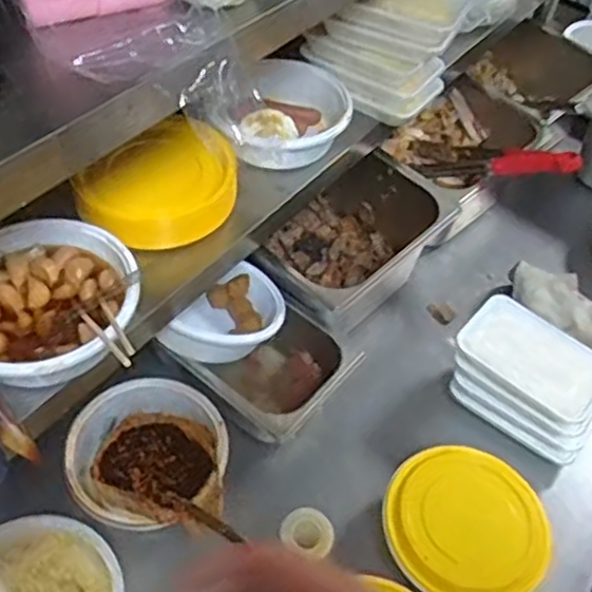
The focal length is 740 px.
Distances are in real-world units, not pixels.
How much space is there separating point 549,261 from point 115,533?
0.756 meters

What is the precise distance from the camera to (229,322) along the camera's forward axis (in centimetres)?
90.9

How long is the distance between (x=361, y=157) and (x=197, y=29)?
0.510 meters

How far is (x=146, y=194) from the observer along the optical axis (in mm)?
781

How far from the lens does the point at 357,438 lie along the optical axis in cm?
92.5

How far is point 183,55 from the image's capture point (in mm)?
554

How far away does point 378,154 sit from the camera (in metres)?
1.038

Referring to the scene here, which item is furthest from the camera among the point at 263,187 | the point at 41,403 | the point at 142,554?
the point at 263,187

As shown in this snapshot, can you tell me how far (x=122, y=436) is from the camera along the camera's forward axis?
83.4 cm

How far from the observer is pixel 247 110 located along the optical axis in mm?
908

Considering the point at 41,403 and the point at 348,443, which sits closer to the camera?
the point at 41,403

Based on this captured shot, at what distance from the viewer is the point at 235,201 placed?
0.815m

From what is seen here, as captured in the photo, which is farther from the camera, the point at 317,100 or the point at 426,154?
the point at 426,154

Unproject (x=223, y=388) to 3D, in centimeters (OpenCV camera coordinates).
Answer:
(-8.1, 10.3, 83.7)

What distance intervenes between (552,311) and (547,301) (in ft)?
0.054

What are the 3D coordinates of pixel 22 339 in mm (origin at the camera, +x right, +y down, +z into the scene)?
(-237, 37, 648)

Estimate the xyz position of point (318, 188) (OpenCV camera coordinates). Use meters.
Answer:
(0.034, -0.163, 1.105)

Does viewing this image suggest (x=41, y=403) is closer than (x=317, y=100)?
Yes

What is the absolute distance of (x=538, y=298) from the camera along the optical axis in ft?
3.410

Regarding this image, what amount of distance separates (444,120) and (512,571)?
0.720 metres

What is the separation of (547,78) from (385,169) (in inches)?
23.67

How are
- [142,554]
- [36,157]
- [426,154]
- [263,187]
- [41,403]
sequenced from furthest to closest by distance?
[426,154], [263,187], [142,554], [41,403], [36,157]

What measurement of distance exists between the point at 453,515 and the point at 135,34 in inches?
22.78
